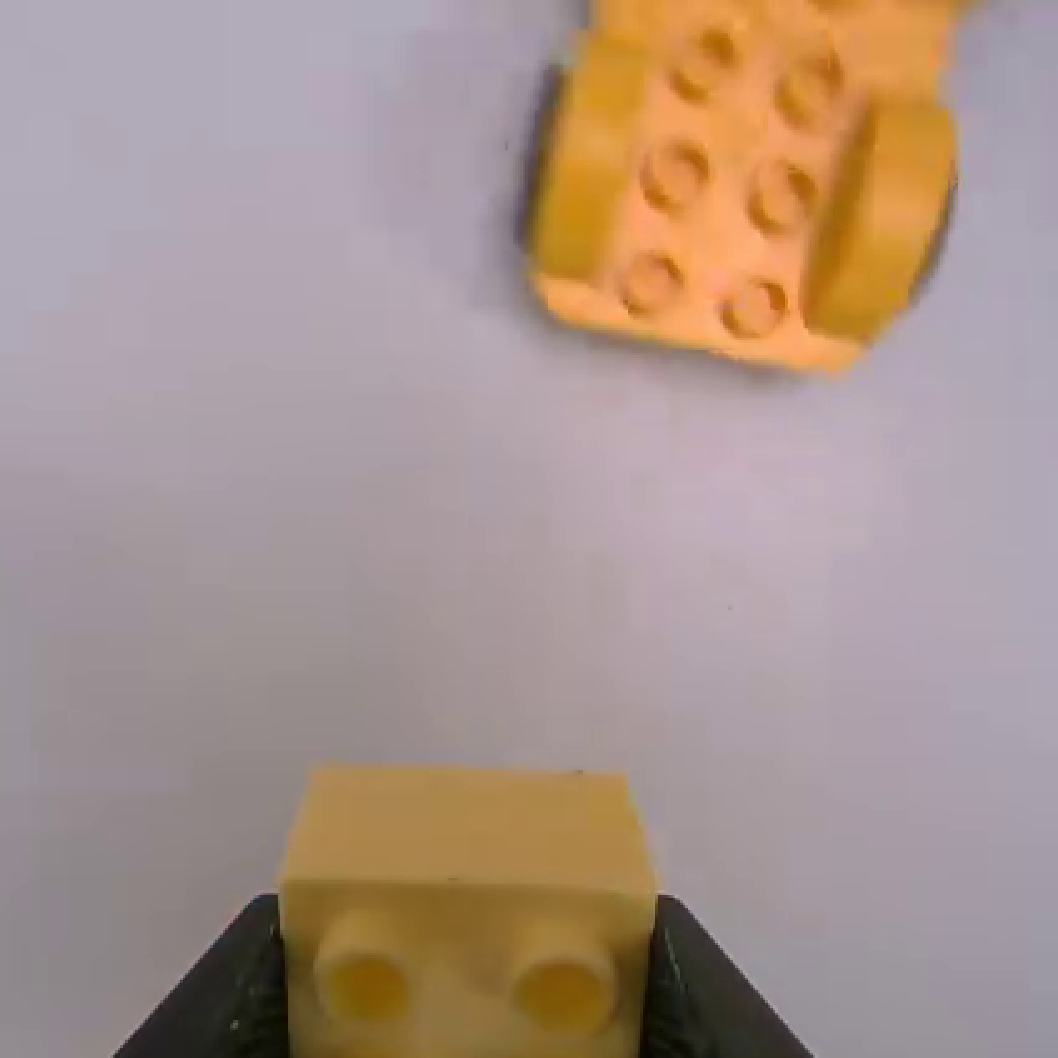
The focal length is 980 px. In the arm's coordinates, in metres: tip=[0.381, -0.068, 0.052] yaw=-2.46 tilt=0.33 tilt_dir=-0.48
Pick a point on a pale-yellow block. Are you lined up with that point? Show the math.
Pale-yellow block: pixel (468, 831)
Where the gripper would land: (454, 954)
Gap right in the picture ≈ 0.001 m
Gap up in the picture ≈ 0.013 m
Picture right, in the arm's axes = (cos(yaw), sin(yaw)) = (cos(-2.46), sin(-2.46)) = (-0.777, -0.630)
Picture up, in the arm's axes = (-sin(yaw), cos(yaw)) = (0.630, -0.777)
Move = gap right · picture right + gap up · picture up = 0.001 · (-0.777, -0.630) + 0.013 · (0.630, -0.777) = (0.007, -0.011) m
Goal = tip + move = (0.381, -0.068) + (0.007, -0.011) = (0.388, -0.079) m
Length of the move = √(0.007² + (-0.011)²) = 0.013 m
Lined up (within 0.02 m)? 0.013 < 0.02, so yes
